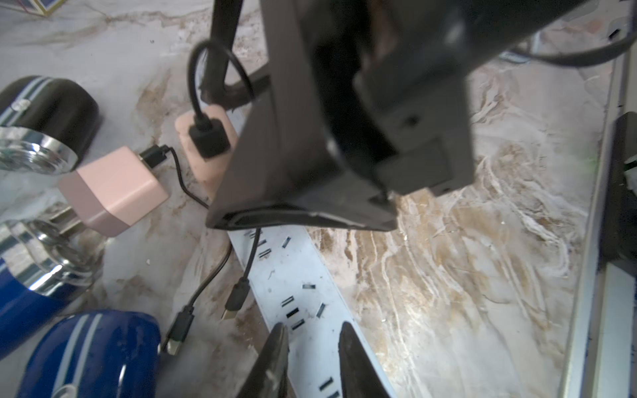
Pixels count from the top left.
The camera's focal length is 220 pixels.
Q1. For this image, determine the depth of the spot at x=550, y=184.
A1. roughly 8.4 inches

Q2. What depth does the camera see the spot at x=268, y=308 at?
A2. roughly 5.6 inches

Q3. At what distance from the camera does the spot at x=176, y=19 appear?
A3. roughly 9.9 inches

